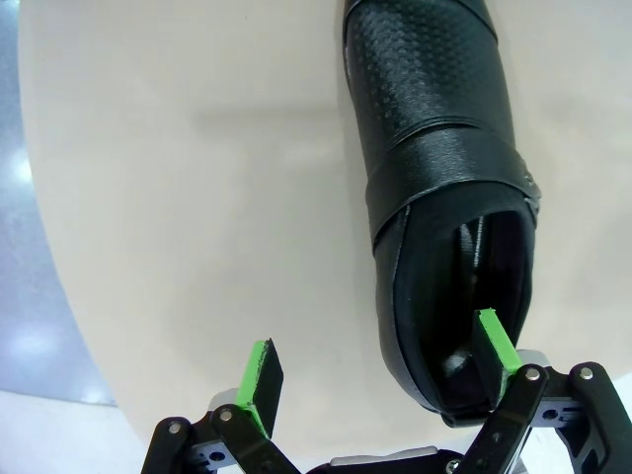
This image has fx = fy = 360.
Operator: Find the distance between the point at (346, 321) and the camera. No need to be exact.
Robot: Around 24cm.
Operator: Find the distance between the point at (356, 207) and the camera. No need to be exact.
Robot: Around 21cm.
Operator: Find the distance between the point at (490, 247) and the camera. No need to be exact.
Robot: Around 15cm.
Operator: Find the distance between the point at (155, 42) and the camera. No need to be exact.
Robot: Around 16cm.
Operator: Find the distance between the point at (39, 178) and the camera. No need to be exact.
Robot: Around 19cm.
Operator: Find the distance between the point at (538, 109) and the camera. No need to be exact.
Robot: Around 19cm.
